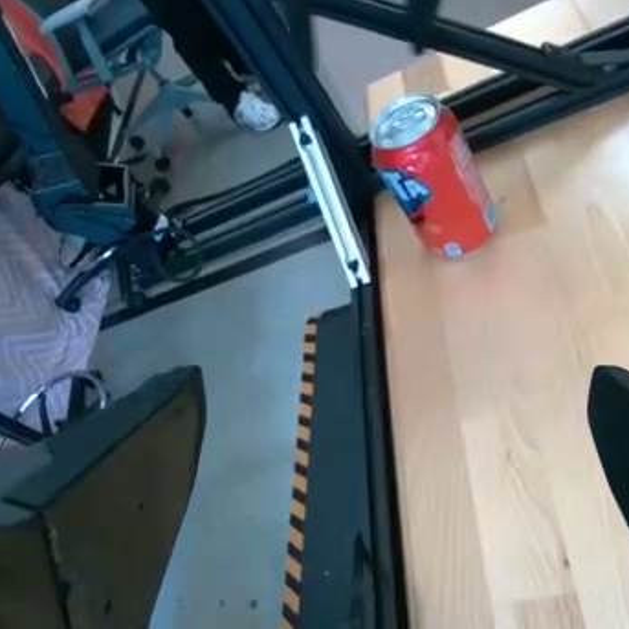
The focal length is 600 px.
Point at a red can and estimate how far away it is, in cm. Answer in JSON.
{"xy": [424, 160], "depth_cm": 41.4}
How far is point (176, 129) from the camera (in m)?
2.949
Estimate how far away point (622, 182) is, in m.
0.452
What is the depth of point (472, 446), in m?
0.391
